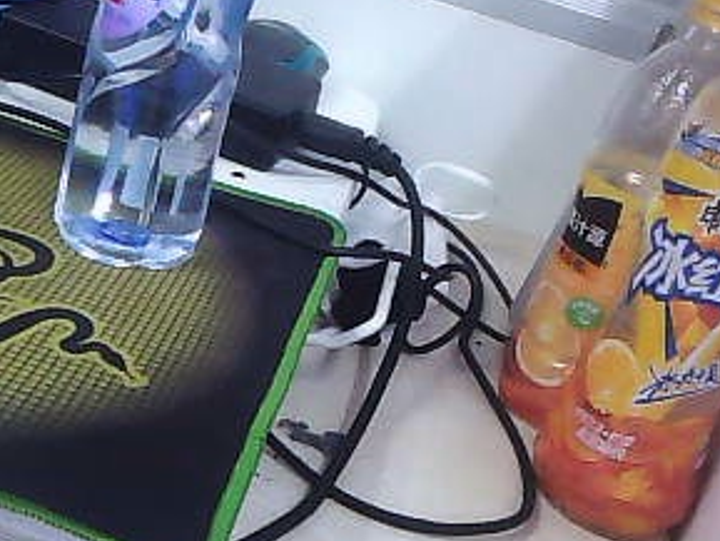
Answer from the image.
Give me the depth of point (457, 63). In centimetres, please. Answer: about 71.8 cm
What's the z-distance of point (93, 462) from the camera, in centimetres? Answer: about 31.5 cm
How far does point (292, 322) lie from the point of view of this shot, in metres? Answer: about 0.419 m
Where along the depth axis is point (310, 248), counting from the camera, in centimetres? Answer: about 47.7 cm
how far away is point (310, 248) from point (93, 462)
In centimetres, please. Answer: about 18.3 cm
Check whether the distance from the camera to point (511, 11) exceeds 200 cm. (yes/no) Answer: no
